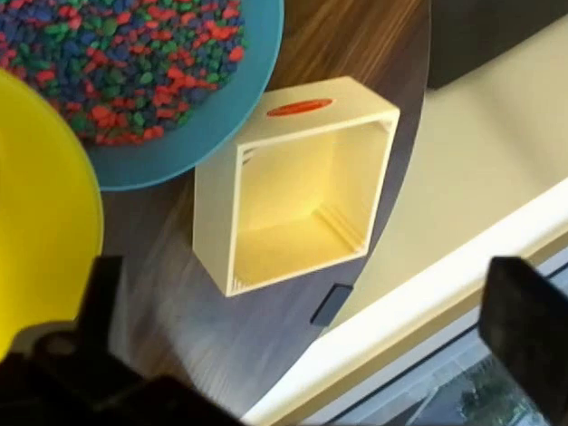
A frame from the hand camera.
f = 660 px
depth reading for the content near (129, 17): 0.367 m
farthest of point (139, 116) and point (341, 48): point (341, 48)
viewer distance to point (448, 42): 1.354 m
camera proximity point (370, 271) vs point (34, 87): point (34, 87)
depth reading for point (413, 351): 1.247 m
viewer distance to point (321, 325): 0.713 m
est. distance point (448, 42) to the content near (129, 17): 1.088 m
